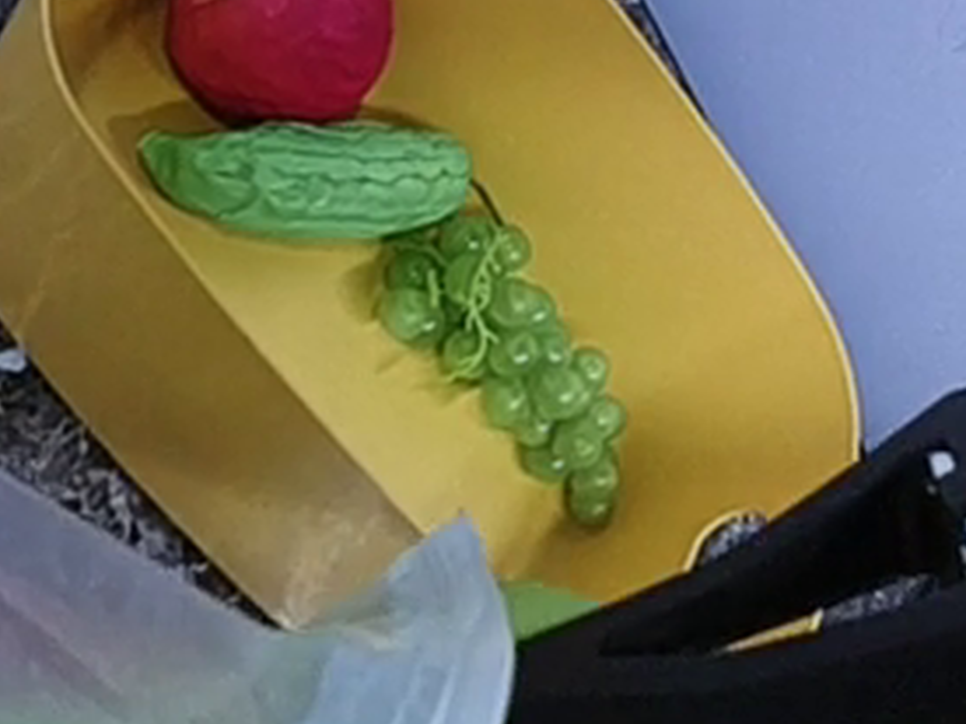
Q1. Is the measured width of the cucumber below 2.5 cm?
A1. no

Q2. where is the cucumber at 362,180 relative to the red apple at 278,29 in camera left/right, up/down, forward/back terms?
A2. 2.8 cm right / 4.8 cm down / 2.2 cm forward

